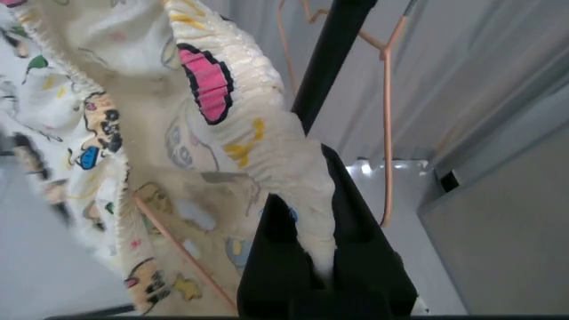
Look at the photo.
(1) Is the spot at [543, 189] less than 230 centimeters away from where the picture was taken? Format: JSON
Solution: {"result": true}
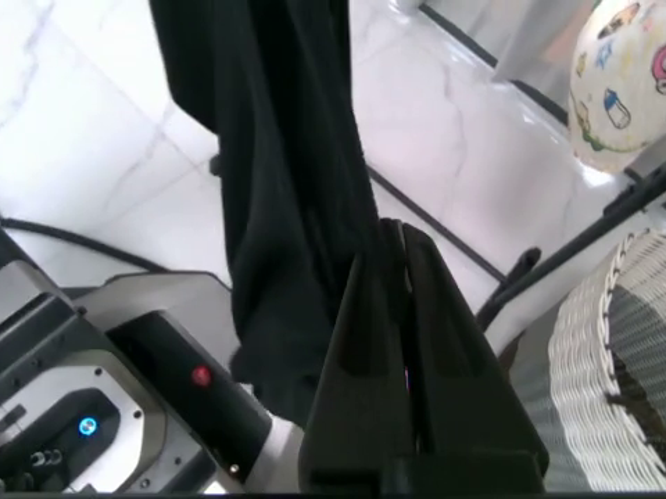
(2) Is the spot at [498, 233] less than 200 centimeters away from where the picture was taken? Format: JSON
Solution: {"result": true}
